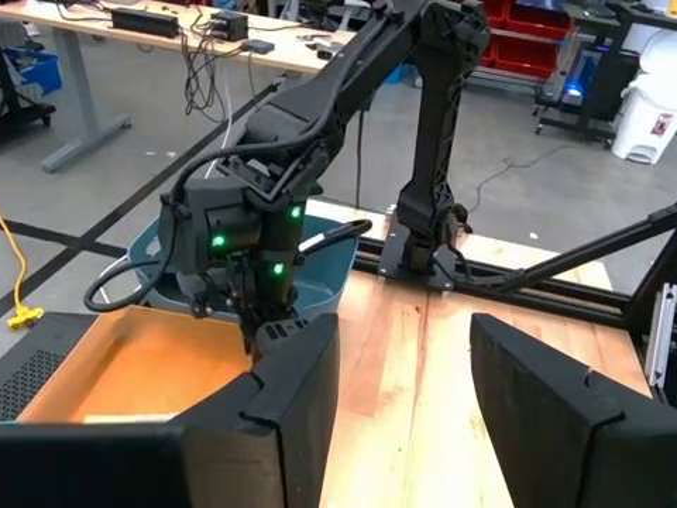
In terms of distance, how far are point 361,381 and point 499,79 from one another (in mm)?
4403

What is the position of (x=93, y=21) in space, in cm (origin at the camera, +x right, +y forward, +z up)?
(-105.6, 203.2, 100.5)

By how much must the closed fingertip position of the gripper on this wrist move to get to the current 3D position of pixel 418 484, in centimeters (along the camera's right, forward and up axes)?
(7.2, 38.6, -23.4)

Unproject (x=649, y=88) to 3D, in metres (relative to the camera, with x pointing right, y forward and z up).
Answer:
(2.272, 3.186, 1.211)

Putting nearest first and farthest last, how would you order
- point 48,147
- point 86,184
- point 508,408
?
point 508,408
point 86,184
point 48,147

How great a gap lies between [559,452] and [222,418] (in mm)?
48

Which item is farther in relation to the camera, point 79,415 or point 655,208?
point 655,208

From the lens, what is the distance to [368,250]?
805 millimetres

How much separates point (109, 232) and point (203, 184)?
6.779 ft

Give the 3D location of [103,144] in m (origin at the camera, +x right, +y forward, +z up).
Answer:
(-1.424, 2.854, 0.665)

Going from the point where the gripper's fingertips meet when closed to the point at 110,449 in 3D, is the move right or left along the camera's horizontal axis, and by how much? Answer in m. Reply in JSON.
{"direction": "left", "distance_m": 0.034}

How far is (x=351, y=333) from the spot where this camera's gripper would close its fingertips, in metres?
0.560

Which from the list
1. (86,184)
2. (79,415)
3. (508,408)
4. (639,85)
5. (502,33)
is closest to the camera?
(508,408)

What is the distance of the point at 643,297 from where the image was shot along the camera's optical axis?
0.678 meters

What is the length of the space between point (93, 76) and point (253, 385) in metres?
4.243

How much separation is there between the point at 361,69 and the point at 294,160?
4.42 inches

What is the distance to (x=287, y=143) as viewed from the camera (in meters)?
0.383

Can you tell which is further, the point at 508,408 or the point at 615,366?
the point at 615,366

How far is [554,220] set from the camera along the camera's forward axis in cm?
267.4

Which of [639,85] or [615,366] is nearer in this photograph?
[615,366]

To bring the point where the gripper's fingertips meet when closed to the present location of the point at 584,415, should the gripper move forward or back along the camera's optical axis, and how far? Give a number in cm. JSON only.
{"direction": "back", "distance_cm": 5.0}

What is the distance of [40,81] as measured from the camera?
3134 mm

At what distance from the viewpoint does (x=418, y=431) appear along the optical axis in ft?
1.792

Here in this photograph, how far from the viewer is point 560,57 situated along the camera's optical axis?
12.098 ft

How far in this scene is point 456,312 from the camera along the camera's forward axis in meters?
0.716

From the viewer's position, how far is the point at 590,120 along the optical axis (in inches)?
144.01

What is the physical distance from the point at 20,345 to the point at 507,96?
14.824 feet
